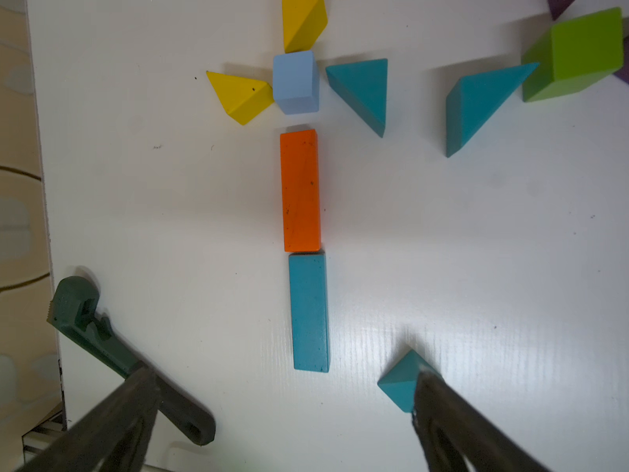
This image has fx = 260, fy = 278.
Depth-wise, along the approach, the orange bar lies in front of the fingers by 0.144 m.
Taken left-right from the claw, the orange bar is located 0.012 m to the right.
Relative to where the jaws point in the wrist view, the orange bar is 0.035 m up.
